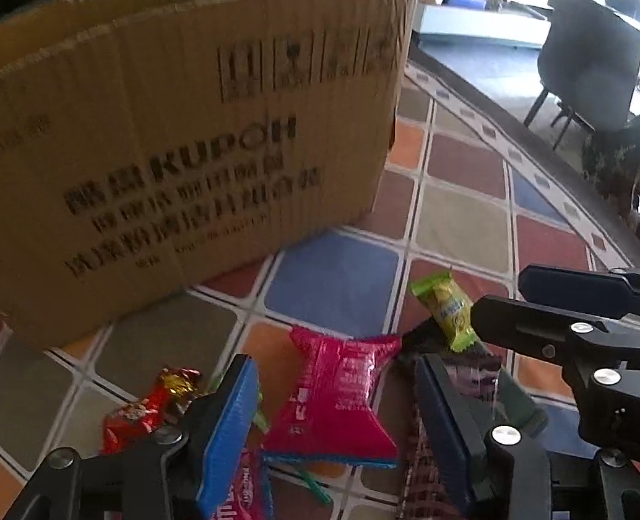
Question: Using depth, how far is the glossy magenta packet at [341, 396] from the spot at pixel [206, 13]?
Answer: about 151mm

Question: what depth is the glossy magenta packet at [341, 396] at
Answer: about 148mm

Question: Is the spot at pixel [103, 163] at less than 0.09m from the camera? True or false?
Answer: false

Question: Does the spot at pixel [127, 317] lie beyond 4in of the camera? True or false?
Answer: true

